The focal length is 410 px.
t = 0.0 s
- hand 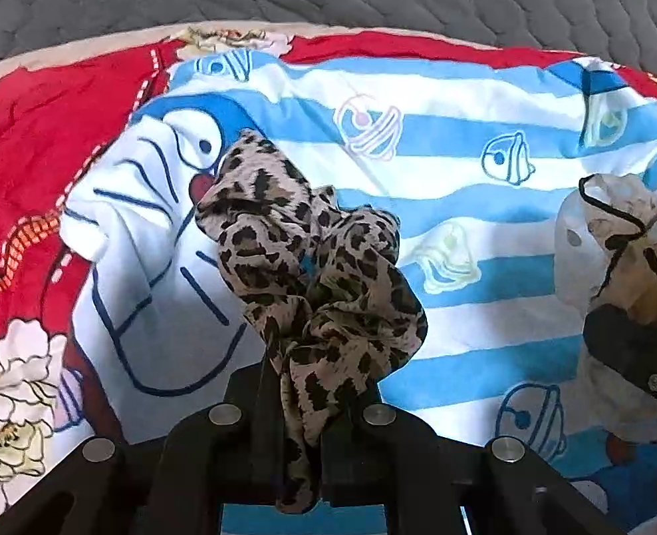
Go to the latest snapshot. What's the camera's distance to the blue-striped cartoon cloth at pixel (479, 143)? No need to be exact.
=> About 209 mm from the camera.
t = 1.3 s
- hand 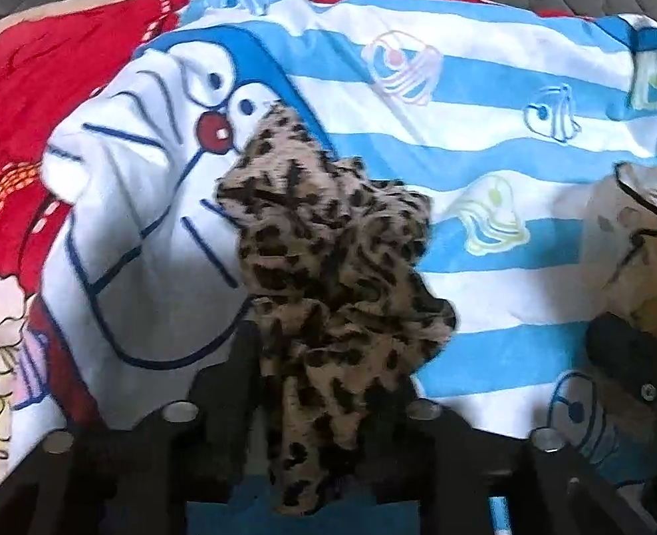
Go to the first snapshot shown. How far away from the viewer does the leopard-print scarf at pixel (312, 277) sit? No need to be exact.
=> Close to 104 mm.
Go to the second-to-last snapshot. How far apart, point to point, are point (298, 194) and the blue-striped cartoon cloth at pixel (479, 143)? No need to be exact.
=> My estimate is 141 mm.
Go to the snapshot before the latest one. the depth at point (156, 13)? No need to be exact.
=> That's 343 mm.
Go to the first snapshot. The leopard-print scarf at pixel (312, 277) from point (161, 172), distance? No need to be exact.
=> They're about 106 mm apart.
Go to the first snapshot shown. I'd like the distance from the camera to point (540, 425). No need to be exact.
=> Estimated at 140 mm.
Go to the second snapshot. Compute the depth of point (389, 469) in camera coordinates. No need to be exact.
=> Point (389, 469) sits about 73 mm away.
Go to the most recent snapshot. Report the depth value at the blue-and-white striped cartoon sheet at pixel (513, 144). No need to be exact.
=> 172 mm, roughly.
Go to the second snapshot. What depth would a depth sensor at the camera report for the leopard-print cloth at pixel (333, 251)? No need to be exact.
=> 97 mm or so.
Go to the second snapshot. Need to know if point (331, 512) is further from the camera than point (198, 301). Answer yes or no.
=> no
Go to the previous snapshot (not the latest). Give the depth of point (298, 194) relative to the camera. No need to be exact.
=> It's about 112 mm away.
